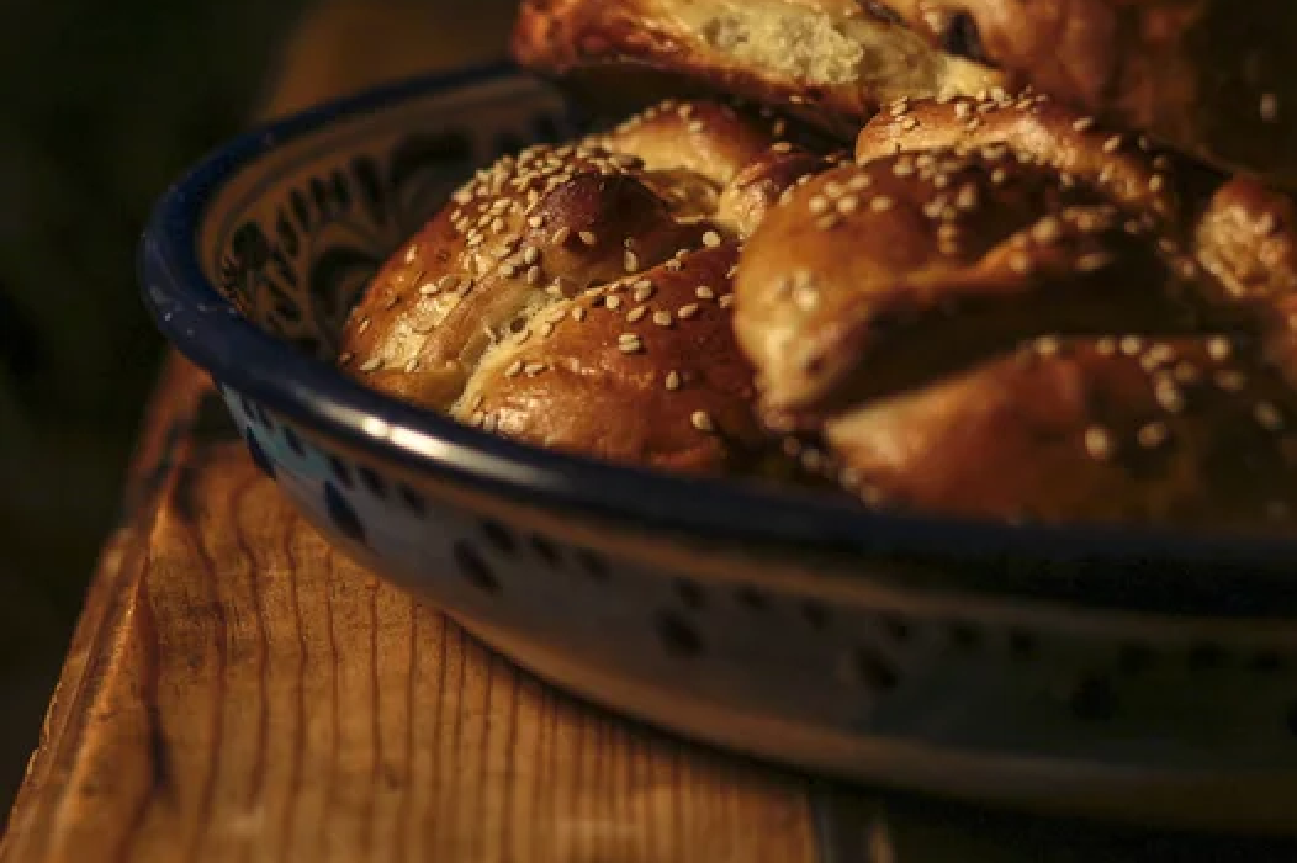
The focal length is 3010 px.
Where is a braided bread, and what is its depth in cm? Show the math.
Pixel: (588, 294)
Opposite edges: (371, 383), (819, 166)
Apparent size = sqrt((819 - 371)^2 + (383 - 166)^2) = 498 px
Real size: about 8.8 cm
Distance from the camera = focal length * real size / apparent size = 3010 * 8.8 / 498 = 53.2 cm
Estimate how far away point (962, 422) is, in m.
0.436
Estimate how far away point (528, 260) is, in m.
0.534
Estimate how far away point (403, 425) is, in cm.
44.5
